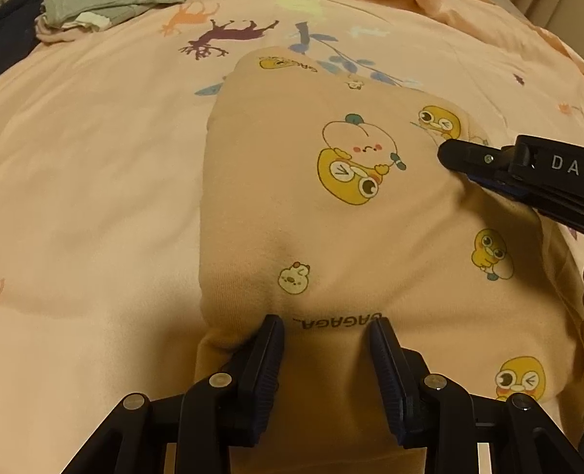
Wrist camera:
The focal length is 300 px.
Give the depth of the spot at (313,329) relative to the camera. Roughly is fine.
approximately 104 millimetres
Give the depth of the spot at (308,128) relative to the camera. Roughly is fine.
approximately 134 millimetres
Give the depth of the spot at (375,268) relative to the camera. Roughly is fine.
approximately 114 millimetres
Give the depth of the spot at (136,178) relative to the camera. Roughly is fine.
approximately 153 millimetres
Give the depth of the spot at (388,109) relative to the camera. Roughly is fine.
approximately 163 millimetres
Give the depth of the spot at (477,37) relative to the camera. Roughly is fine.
approximately 392 millimetres
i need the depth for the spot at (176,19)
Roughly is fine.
approximately 272 millimetres
